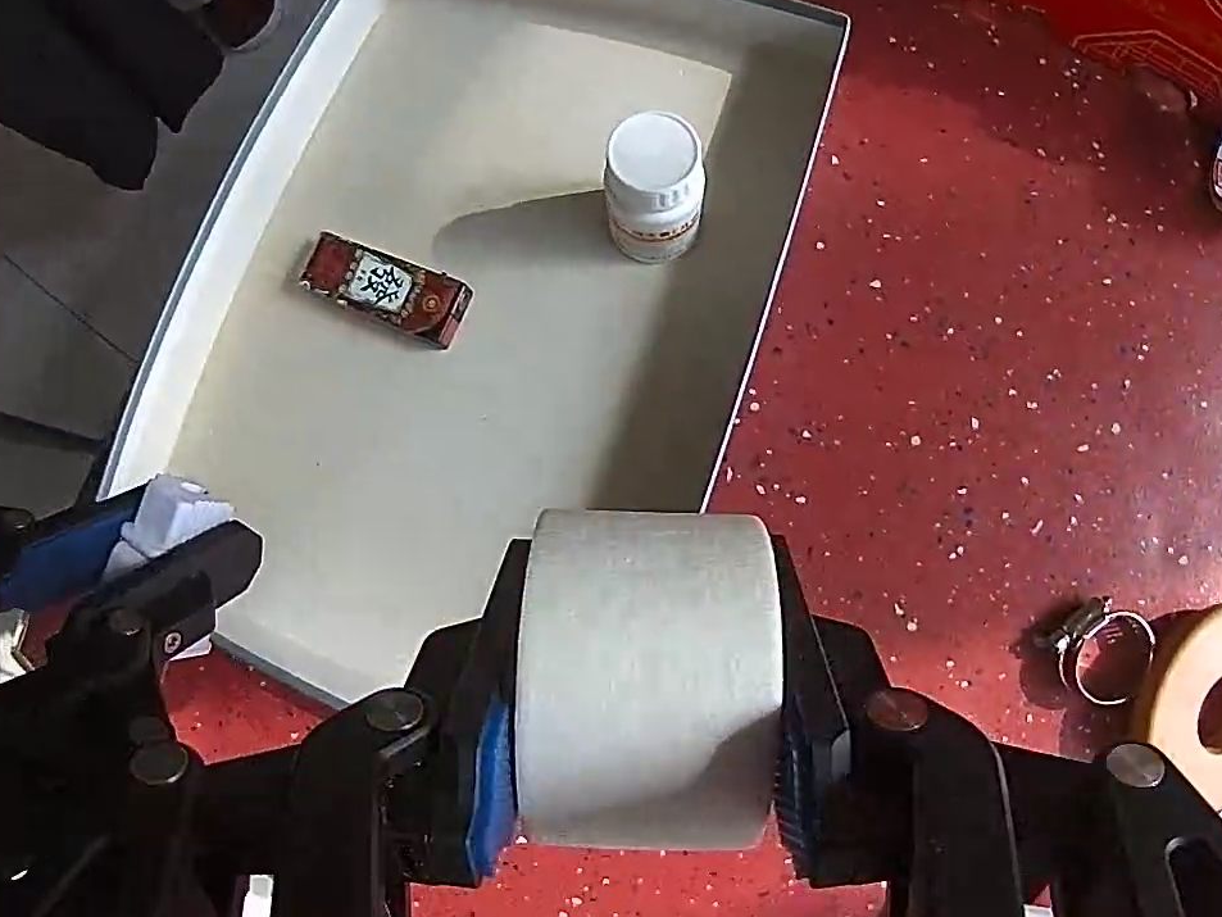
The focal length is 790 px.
1. If the lens is focused on the white tape roll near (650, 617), should I tell the photographer to turn the focus farther or nearer to sharpen the white bottle near (650, 154)?
Options: farther | nearer
farther
2. A caption banner slides in from one edge of the photo. From which edge, top or bottom, must it come to cover the white bottle near (650, 154) before the white tape roll?
Options: top | bottom
top
3. If this were one lens of a stereo pair, which would show the smaller disparity between left and right images: the white bottle near (650, 154) or the white tape roll?
Options: the white bottle | the white tape roll
the white bottle
